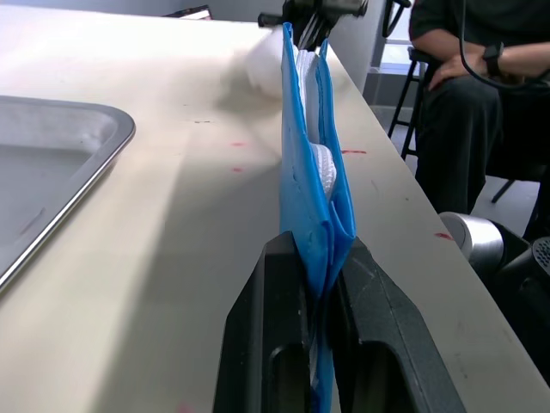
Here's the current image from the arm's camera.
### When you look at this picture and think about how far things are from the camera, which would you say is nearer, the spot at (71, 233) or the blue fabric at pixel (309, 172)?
The blue fabric at pixel (309, 172)

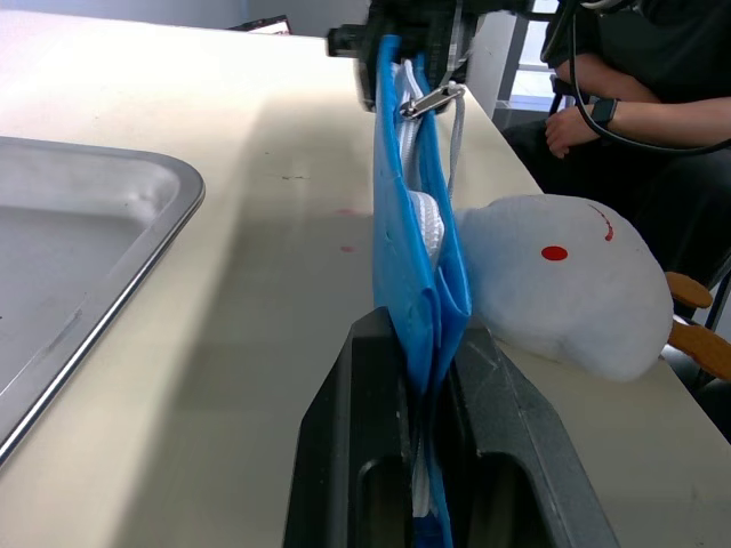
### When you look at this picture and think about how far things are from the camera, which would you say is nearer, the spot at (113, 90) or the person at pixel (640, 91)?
The spot at (113, 90)

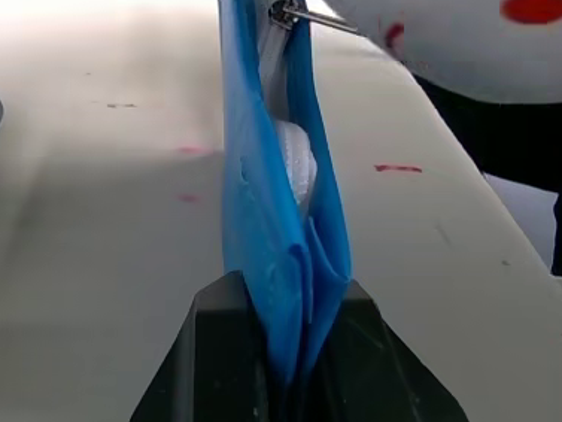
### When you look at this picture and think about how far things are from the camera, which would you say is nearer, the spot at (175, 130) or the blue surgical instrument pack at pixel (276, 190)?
The blue surgical instrument pack at pixel (276, 190)

